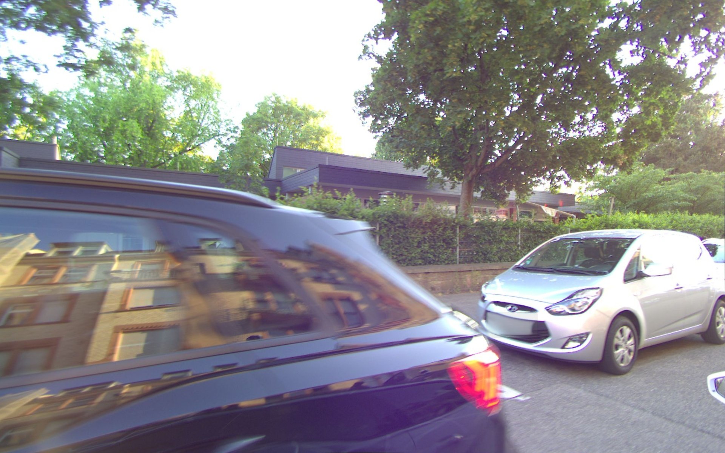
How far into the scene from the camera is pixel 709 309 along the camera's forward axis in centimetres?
530

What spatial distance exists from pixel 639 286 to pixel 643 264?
0.88 ft

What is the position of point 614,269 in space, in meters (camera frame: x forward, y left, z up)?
(4.37, -2.93, -0.46)

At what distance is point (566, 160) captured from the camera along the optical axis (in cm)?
1119

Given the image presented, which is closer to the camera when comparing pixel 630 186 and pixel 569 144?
pixel 569 144

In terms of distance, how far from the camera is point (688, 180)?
2423cm

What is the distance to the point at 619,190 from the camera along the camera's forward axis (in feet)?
71.2

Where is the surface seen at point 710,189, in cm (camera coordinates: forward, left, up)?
(2433, -2258, 248)

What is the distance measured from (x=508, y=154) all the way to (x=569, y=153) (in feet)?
6.22

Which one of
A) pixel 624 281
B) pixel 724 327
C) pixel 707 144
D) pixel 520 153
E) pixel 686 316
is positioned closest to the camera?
pixel 624 281

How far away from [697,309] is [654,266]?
153 cm

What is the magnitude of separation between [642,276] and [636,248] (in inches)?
12.8

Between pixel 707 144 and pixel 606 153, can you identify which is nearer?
pixel 606 153

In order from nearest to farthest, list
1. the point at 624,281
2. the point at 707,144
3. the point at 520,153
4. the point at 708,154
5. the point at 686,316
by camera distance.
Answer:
the point at 624,281 → the point at 686,316 → the point at 520,153 → the point at 708,154 → the point at 707,144

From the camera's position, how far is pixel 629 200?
21.2 meters

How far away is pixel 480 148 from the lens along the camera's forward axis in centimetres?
1046

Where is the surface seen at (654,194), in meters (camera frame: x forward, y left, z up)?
(20.81, -16.17, 1.88)

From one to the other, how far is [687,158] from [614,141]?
30.4 m

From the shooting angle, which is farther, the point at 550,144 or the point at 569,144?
the point at 569,144

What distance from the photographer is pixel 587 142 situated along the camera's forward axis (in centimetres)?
1160

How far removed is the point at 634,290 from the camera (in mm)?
4348

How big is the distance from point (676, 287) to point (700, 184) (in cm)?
2626

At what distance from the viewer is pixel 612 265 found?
4.39 m
